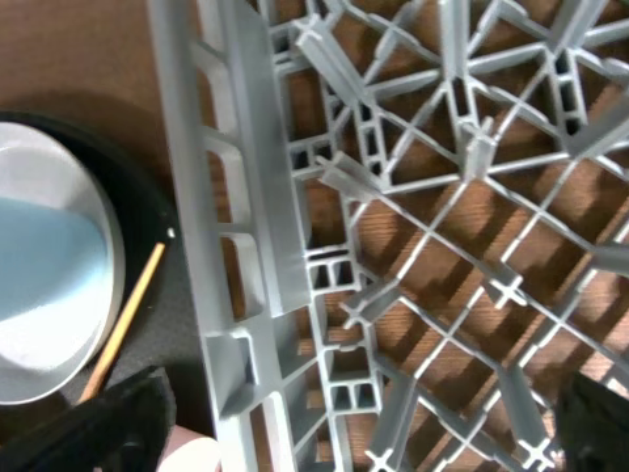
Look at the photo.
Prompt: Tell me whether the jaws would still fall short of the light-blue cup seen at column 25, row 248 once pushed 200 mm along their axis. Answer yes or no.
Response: no

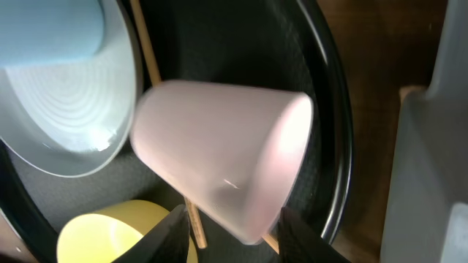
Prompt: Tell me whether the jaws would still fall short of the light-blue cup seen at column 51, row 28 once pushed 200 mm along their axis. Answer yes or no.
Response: no

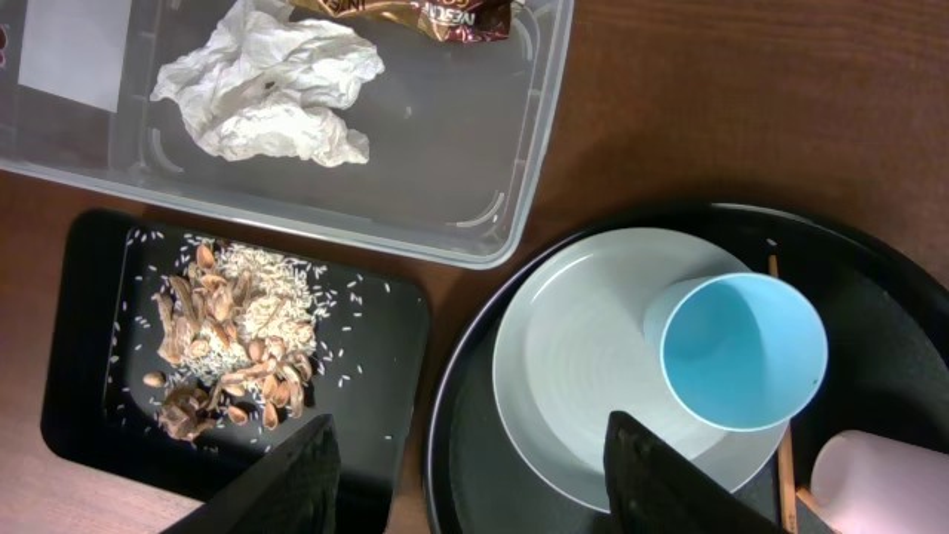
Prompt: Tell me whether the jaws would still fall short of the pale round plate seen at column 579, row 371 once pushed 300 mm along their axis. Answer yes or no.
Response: no

